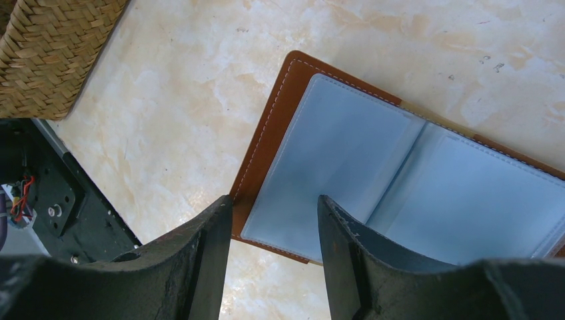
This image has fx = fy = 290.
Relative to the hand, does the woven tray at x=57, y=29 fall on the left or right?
left
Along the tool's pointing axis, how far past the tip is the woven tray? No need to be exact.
13 centimeters
